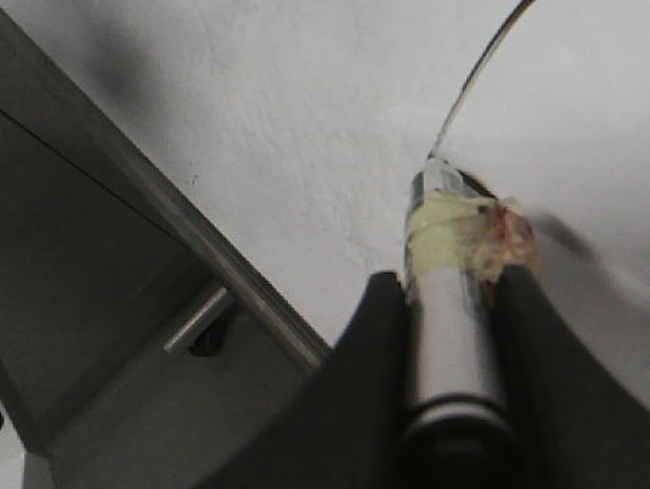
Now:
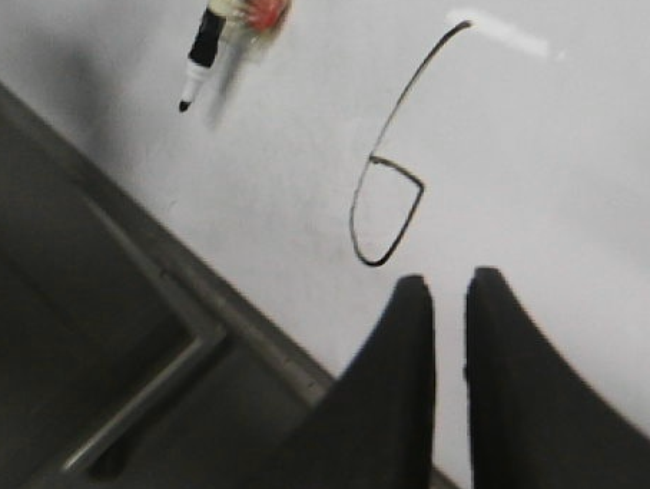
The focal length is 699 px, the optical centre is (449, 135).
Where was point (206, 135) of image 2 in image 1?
[225, 100]
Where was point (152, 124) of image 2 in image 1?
[165, 77]
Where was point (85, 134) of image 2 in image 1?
[98, 80]
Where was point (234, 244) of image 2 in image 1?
[269, 237]
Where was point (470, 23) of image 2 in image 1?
out of view
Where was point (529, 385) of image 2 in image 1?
on the gripper
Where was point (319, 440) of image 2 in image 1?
on the gripper
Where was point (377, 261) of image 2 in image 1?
hidden
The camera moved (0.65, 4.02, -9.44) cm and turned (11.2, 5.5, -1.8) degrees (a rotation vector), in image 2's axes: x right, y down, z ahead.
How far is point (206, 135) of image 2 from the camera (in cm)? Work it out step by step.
Match in image 1: (225, 100)
Lens distortion: small
With the camera's turn undone = (225, 100) rotated by (-11.2, -5.5, 1.8) degrees = (145, 230)
Parallax in y = 230 − 135 = 95 px
Pixels from centre = 230 − 135 = 95 px
Depth = (focal length × move down − pixels from centre × move ahead) ÷ parallax = (699 × 4.02 − 95 × (-9.44)) ÷ 95 = (2809.98 − (-896.8)) ÷ 95 = 3706.78 ÷ 95 = 39.0 cm
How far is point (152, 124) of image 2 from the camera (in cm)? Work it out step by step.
Match in image 1: (165, 77)
Lens distortion: small
With the camera's turn undone = (165, 77) rotated by (-11.2, -5.5, 1.8) degrees = (83, 204)
Parallax in y = 204 − 124 = 80 px
Pixels from centre = 204 − 135 = 69 px
Depth = (focal length × move down − pixels from centre × move ahead) ÷ parallax = (699 × 4.02 − 69 × (-9.44)) ÷ 80 = (2809.98 − (-651.36)) ÷ 80 = 3461.34 ÷ 80 = 43.3 cm
